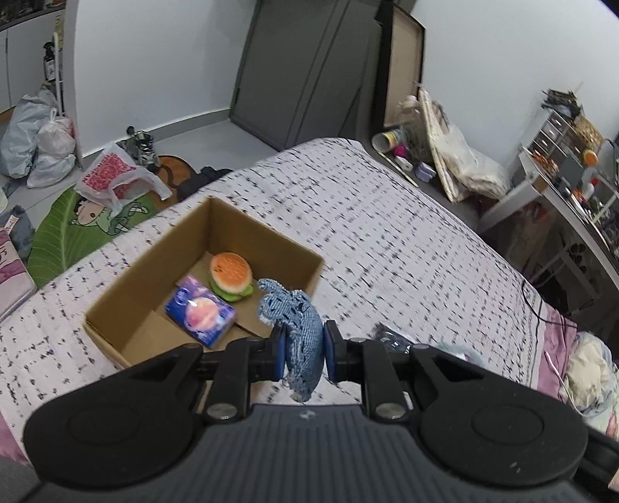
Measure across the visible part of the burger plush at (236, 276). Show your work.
Actual size ≈ 4.9 cm
Endpoints: (211, 277), (252, 276)
Size in the image = √((252 - 211)² + (277 - 276)²) = 41 px
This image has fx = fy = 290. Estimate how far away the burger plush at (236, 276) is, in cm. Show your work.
Distance from the camera = focal length · actual size / size in the image = 290 · 4.9 / 41 = 34.7 cm
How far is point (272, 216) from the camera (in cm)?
46.0
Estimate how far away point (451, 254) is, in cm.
53.5
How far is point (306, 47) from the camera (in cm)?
107.7
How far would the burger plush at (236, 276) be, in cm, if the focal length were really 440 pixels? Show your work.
Distance from the camera = focal length · actual size / size in the image = 440 · 4.9 / 41 = 52.6 cm
